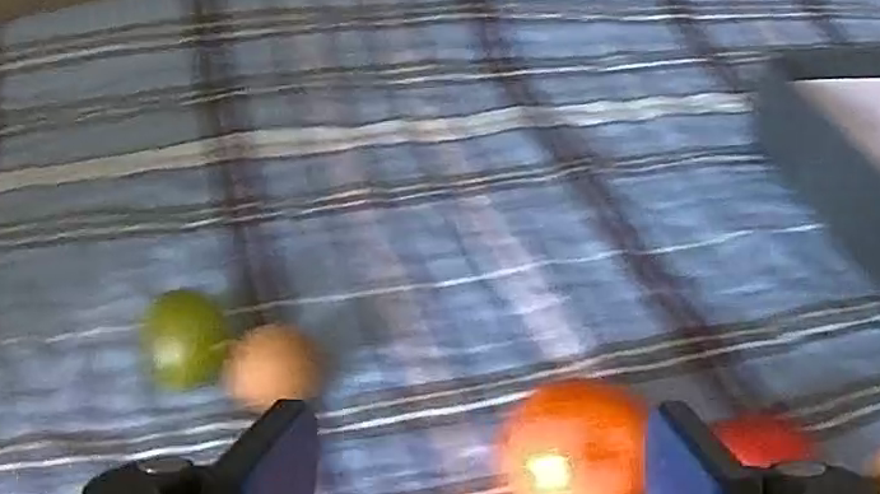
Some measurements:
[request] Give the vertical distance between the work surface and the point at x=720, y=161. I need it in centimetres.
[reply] Its height is 0.0 cm.
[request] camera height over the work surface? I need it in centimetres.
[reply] The camera is at 20.4 cm.
